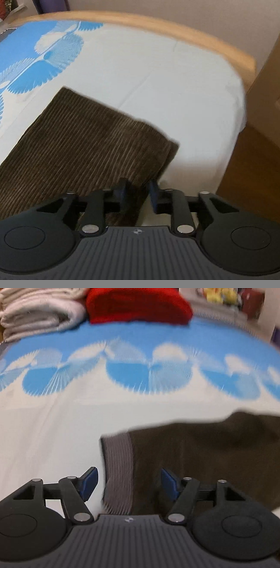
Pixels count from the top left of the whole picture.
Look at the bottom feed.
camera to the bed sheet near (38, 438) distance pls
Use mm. Roughly 288 mm.
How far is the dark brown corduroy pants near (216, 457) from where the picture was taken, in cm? Roughly 27.7 cm.
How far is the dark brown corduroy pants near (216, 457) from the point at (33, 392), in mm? Roughly 480 mm.
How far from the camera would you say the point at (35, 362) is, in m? Roughly 0.468 m.
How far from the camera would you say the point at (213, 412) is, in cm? Roughly 37.1 cm.
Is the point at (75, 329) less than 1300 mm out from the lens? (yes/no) Yes.
